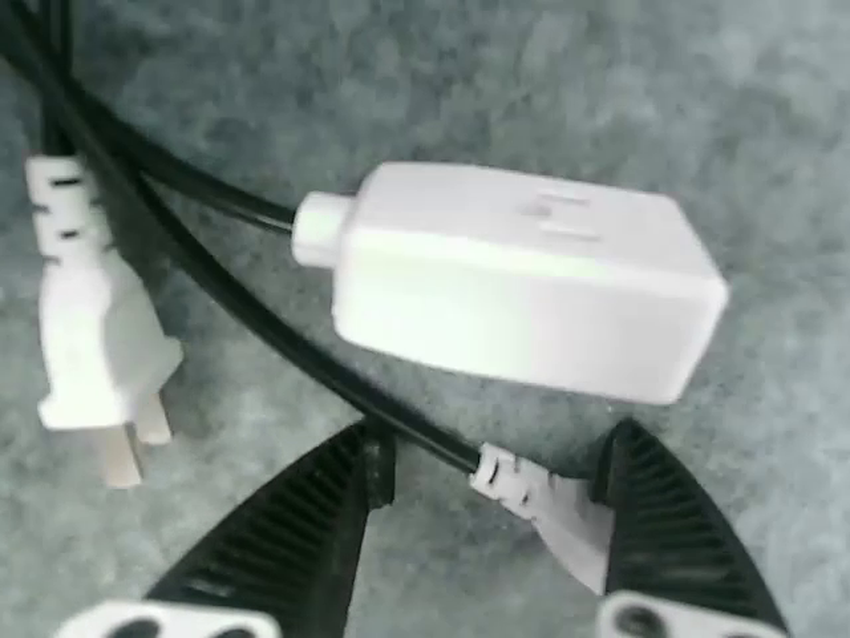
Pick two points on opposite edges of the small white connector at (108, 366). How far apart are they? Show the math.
Real size ≈ 4.6 cm
Edges: (101, 208), (115, 486)
Size in pixels = √((115 - 101)² + (486 - 208)²) = 278 px
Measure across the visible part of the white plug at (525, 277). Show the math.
Real size ≈ 5.6 cm
Edges: (293, 239), (722, 310)
Size in pixels = √((722 - 293)² + (310 - 239)²) = 435 px
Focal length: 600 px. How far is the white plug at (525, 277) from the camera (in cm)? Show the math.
Depth = focal length × real size / size in pixels = 600 × 5.6 / 435 = 7.7 cm
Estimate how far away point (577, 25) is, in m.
0.086
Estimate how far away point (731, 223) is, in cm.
9.8
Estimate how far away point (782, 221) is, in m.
0.098
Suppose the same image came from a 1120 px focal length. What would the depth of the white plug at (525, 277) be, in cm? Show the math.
Depth = focal length × real size / size in pixels = 1120 × 5.6 / 435 = 14.4 cm
